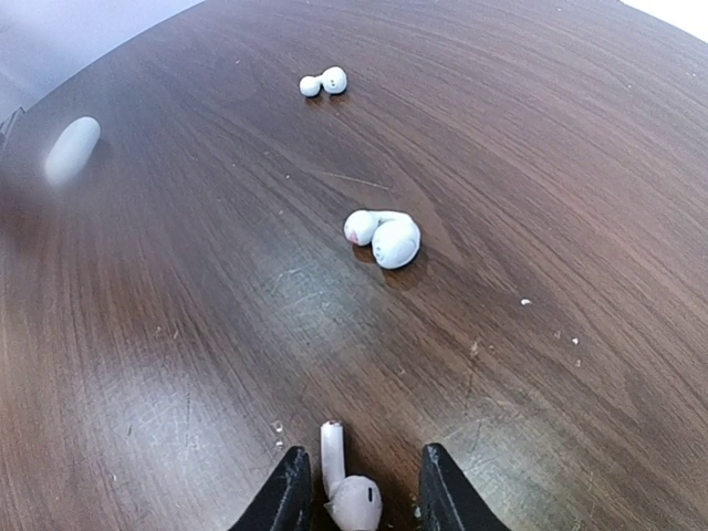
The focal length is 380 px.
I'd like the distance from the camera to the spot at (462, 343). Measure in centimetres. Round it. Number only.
11
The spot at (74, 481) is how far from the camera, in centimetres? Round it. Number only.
10
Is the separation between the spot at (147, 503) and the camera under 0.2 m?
yes
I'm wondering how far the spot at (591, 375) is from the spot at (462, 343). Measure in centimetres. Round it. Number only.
4
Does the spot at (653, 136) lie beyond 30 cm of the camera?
no
